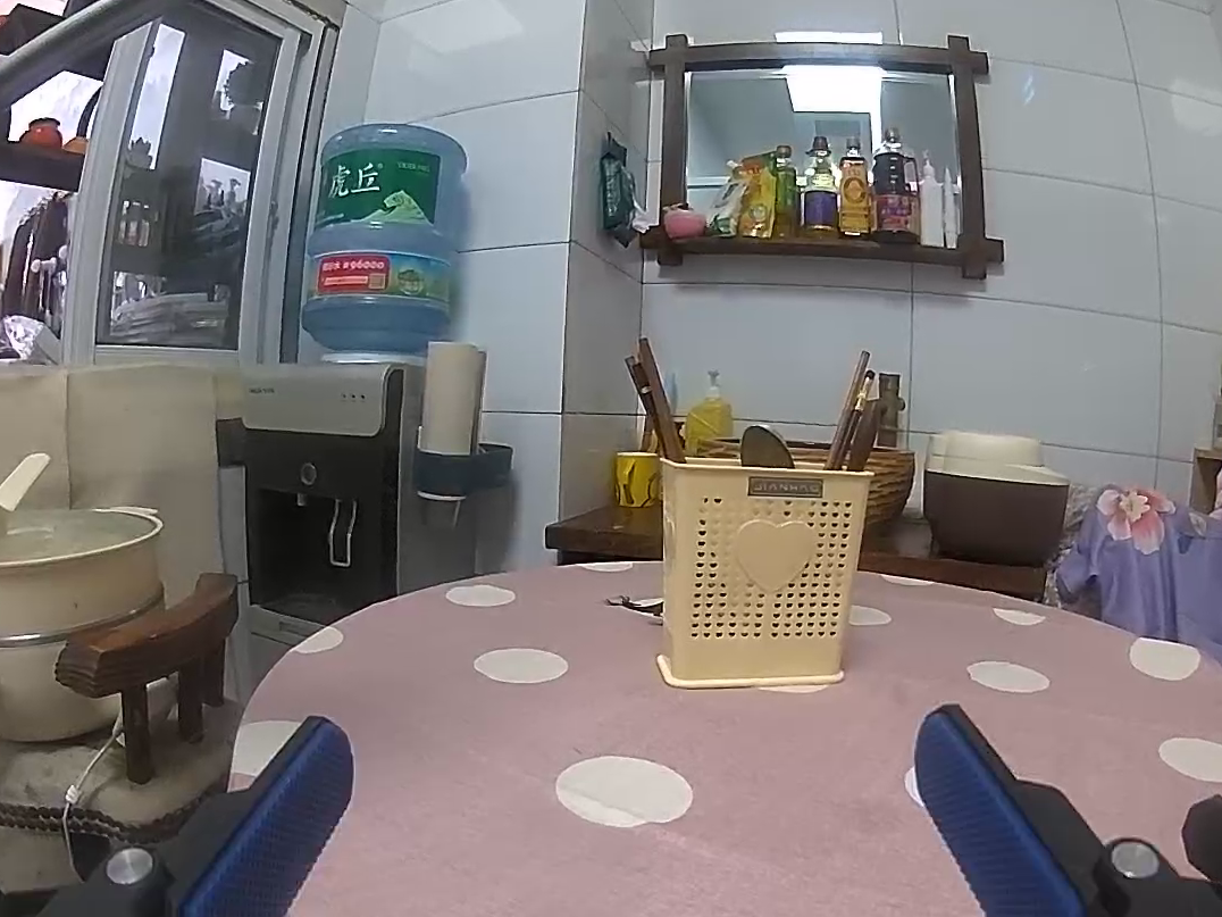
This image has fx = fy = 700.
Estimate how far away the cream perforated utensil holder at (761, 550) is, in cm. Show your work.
Actual size ≈ 13.6 cm
Opposite edges: (663, 573), (852, 577)
Apparent size = √((852 - 663)² + (577 - 573)²) = 189 px
Distance from the camera = focal length · actual size / apparent size = 700 · 13.6 / 189 = 50.4 cm
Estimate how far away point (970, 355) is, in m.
1.325
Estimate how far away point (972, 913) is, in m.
0.226
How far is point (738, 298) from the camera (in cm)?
145.9
